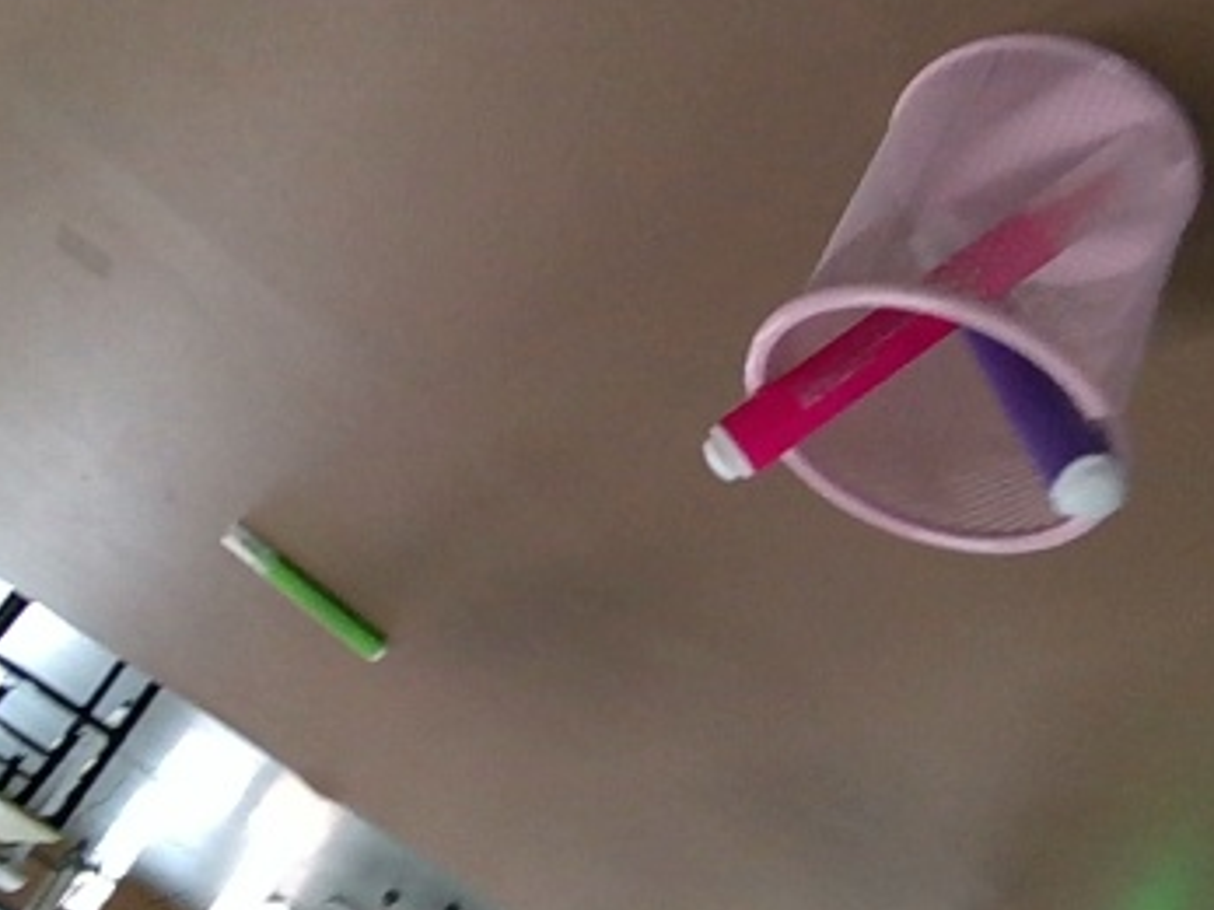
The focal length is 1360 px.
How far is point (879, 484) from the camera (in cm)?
36.3
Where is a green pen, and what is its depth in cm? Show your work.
Pixel: (260, 558)
Endpoints: (228, 530), (381, 652)
Span in pixels = sqrt((381 - 228)^2 + (652 - 530)^2) = 196 px
Physical span: about 12.7 cm
Distance = focal length * physical span / span in pixels = 1360 * 12.7 / 196 = 88.1 cm
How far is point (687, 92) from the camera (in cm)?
40.3
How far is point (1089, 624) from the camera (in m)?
0.519
